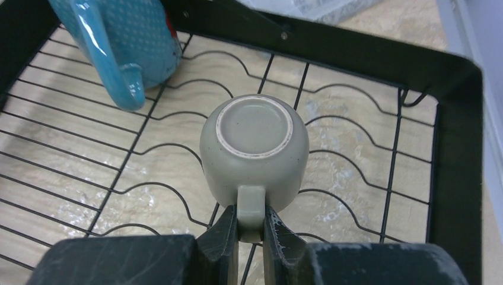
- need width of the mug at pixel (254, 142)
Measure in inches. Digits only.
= 2.5
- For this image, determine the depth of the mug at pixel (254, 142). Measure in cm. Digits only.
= 12.8
